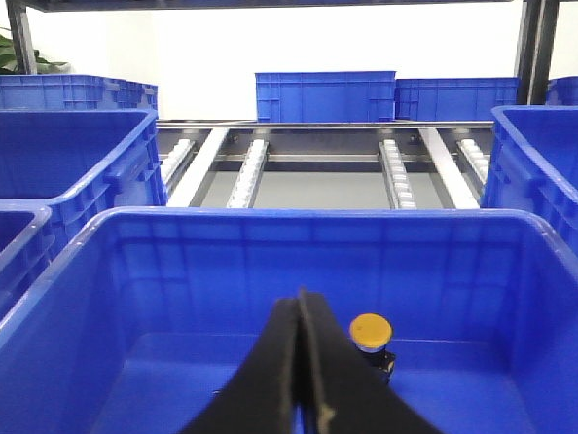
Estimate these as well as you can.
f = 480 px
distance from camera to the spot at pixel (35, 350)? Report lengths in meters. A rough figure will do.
Approximately 0.36 metres.

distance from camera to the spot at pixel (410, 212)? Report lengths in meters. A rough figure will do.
Approximately 0.46 metres.

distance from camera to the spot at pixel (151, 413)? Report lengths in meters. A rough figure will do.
Approximately 0.47 metres.

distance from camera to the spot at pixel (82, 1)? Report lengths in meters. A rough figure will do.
Approximately 1.99 metres.

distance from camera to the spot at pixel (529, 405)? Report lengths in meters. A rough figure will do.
Approximately 0.45 metres.

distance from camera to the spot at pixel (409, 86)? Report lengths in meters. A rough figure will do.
Approximately 1.76 metres.

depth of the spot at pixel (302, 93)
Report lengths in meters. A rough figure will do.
It's 1.46 metres away.

